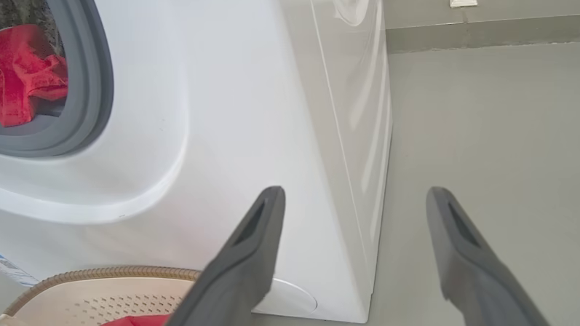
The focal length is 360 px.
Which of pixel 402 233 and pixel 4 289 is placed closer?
pixel 402 233

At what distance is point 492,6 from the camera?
74.6 cm

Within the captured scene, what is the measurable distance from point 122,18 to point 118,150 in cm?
13.3

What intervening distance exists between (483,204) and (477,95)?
268 millimetres

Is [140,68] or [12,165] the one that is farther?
[12,165]

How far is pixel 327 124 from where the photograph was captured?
242mm

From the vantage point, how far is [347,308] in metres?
0.38

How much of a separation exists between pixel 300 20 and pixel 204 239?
236 millimetres

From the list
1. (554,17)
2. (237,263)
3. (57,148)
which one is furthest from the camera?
(554,17)

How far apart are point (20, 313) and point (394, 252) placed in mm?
441

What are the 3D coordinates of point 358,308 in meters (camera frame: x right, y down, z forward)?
(0.072, 0.152, 0.377)

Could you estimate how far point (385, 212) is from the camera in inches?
20.45

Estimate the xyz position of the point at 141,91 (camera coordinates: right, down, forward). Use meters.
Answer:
(-0.102, -0.050, 0.261)

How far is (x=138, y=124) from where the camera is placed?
288 millimetres

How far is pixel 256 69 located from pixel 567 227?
0.46 m

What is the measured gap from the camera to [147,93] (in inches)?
10.28

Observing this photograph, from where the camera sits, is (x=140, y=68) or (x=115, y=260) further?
(x=115, y=260)

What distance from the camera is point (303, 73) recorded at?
0.20 meters

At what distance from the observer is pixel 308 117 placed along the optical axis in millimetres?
213

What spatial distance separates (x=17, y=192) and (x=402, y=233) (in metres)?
0.45

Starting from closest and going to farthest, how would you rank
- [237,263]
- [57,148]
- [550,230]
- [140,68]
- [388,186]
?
[237,263]
[140,68]
[57,148]
[550,230]
[388,186]

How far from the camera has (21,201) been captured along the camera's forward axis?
417 millimetres

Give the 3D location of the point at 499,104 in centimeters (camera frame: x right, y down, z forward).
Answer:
(38.9, -10.8, 61.2)
